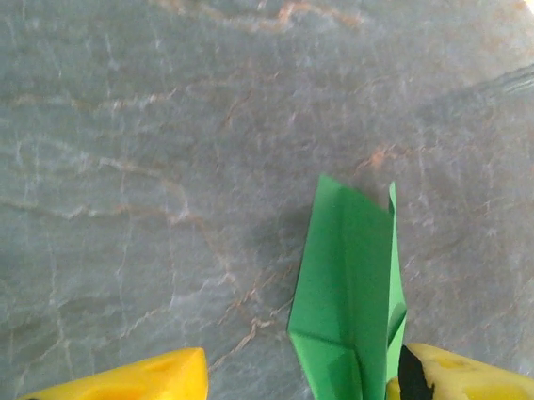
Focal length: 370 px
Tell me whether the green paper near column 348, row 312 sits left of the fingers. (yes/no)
no
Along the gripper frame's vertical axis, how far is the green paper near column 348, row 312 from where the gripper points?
down: 79 mm
